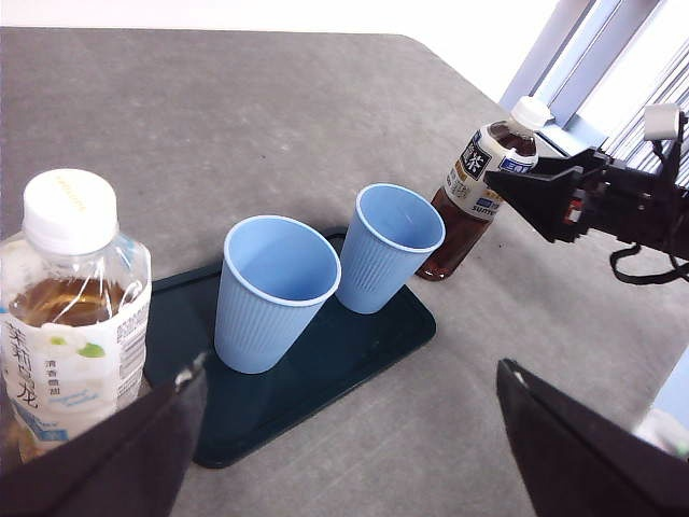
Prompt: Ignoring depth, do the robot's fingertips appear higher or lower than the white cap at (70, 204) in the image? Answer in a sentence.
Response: In the image, the robot's fingertips appear lower than the white cap at (70, 204).

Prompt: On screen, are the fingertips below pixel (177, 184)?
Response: Yes.

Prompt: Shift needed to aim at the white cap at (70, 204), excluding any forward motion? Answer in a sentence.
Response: Along its own axes, the gripper should go toward the white cap at (70, 204) by 10.2 centimeters left and 2.8 centimeters up.

